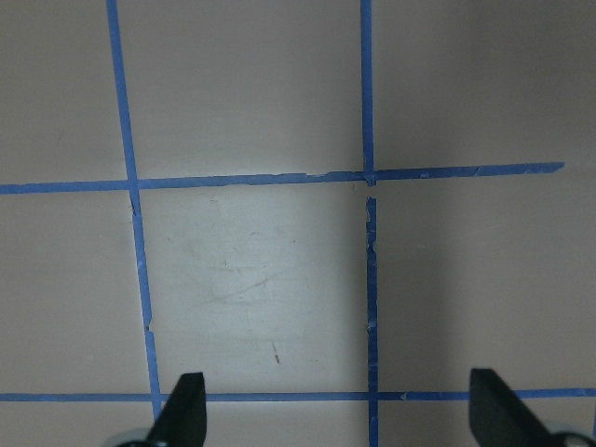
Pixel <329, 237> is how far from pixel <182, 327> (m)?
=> My estimate is 0.19 m.
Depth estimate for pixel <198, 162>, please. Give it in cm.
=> That's 44 cm.
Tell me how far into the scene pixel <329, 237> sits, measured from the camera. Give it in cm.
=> About 44 cm.
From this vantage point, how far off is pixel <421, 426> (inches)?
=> 19 in from the camera.
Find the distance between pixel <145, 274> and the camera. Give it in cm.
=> It's roughly 46 cm from the lens.
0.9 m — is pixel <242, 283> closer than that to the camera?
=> Yes
